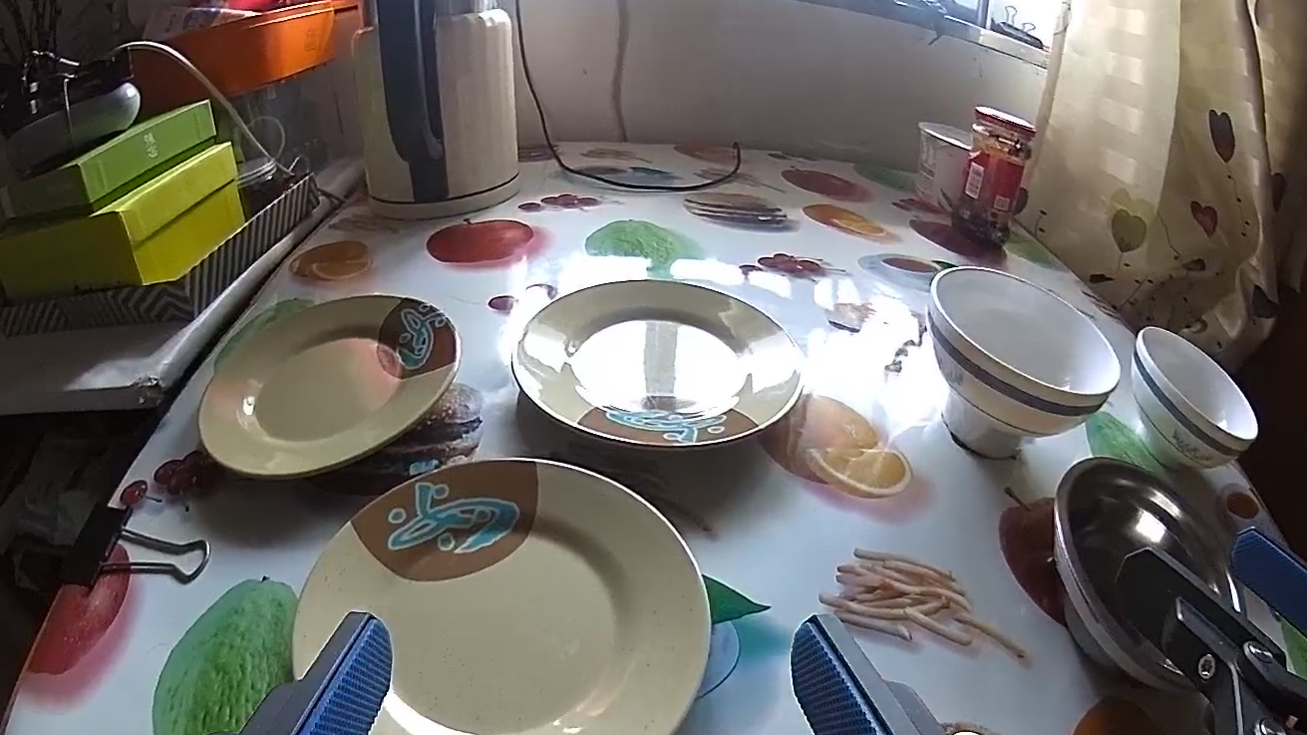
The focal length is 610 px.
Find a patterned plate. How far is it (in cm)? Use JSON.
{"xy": [653, 364], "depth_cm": 31.5}
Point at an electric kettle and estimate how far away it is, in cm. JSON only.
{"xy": [432, 49], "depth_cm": 37.2}
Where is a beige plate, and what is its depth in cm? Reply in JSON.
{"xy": [542, 607], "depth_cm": 21.9}
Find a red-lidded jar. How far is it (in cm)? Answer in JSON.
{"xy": [1002, 139], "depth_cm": 41.0}
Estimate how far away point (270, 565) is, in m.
0.234
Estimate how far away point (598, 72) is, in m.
0.622
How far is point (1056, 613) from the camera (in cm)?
20.5
